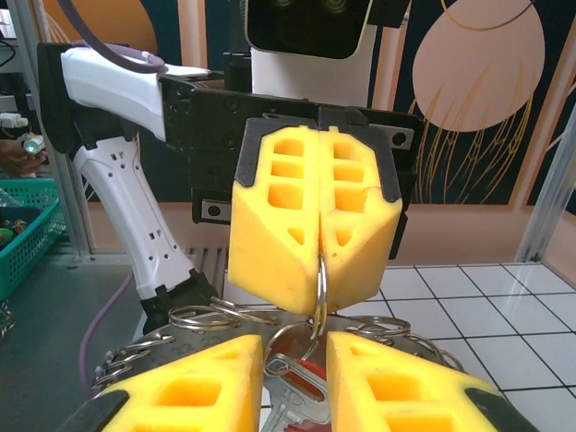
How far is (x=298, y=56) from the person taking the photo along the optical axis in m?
0.148

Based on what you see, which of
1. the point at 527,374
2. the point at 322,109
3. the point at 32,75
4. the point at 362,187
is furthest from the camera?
the point at 32,75

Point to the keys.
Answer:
(292, 385)

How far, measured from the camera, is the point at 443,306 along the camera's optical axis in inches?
26.30

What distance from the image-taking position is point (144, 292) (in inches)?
17.12

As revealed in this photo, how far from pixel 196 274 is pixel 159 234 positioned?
0.228 feet

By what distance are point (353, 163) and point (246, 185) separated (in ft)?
0.118

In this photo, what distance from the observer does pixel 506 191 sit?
80.7cm

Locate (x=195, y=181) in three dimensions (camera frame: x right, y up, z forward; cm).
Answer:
(-4.2, 1.5, 16.3)

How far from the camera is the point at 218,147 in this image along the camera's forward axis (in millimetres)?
154

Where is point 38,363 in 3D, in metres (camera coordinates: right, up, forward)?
(-0.357, -0.210, 0.513)

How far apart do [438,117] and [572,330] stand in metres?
0.449

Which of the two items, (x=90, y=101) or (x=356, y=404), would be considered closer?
(x=356, y=404)

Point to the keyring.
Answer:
(319, 292)

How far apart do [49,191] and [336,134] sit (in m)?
0.932

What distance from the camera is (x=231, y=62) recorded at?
9.12 inches

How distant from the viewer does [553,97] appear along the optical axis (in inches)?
28.31

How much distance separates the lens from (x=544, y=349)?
58.1cm

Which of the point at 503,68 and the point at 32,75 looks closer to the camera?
the point at 32,75
